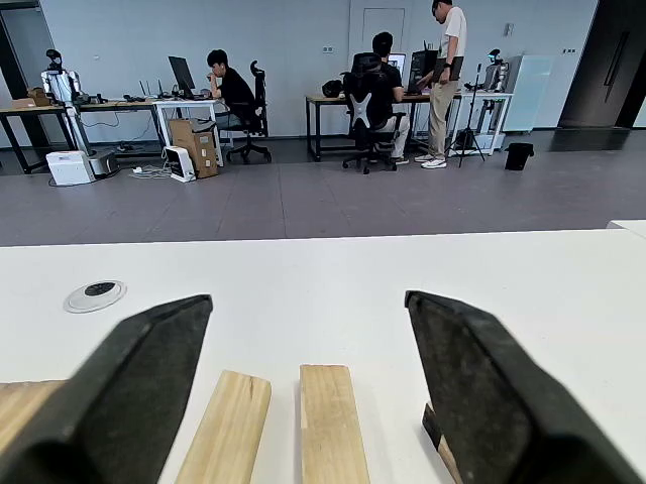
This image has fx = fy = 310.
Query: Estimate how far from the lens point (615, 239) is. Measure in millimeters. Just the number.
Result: 459
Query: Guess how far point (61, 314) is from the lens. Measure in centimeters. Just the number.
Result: 31.7
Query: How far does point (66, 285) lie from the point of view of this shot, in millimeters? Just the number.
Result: 357
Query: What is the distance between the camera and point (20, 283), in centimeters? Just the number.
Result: 35.9
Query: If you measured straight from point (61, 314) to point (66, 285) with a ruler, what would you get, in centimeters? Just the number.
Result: 5.6
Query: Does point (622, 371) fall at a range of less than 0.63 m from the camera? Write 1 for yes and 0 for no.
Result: 1
